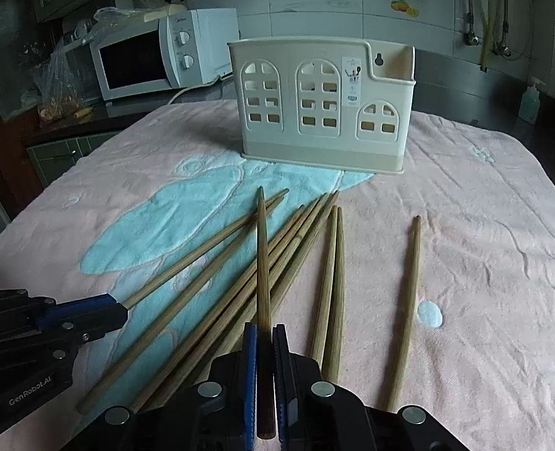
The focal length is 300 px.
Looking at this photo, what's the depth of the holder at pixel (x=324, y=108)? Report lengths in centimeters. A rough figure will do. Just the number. 29
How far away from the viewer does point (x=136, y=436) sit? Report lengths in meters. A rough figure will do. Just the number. 0.06
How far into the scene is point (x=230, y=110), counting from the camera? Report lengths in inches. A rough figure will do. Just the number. 20
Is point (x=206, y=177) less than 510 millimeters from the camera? yes
